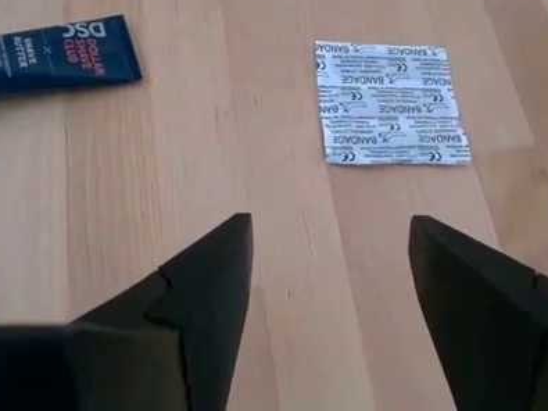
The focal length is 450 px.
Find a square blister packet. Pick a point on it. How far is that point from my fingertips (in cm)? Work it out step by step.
Where the fingertips would meet: at (337, 235), depth ≈ 10.9 cm
Square blister packet: at (391, 103), depth ≈ 28.1 cm
Ahead = object depth - fingertip depth = 28.1 - 10.9 = 17.2 cm
Right of the fingertips ≈ 5.1 cm
Down from the fingertips ≈ -5.3 cm
Total distance = sqrt(ahead^2 + right^2 + down^2) = sqrt(17.2^2 + 5.1^2 + (-5.3)^2) = 18.7 cm
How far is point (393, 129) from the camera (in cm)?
27.5
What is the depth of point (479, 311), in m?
0.075
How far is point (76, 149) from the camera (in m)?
0.242
